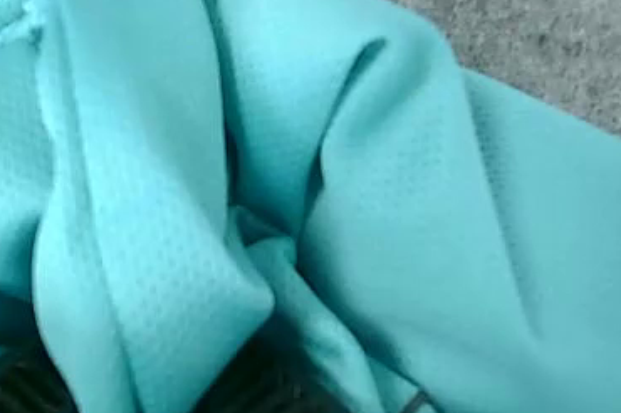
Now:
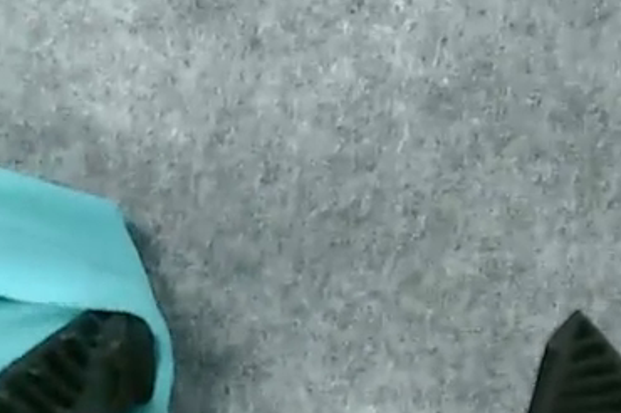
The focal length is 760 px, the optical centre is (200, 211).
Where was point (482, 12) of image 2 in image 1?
out of view
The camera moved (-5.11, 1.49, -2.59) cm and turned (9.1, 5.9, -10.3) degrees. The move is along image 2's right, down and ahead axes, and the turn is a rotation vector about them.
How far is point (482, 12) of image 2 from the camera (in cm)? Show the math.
Match in image 1: out of view, so can't triangulate
Estimated depth: about 16.9 cm
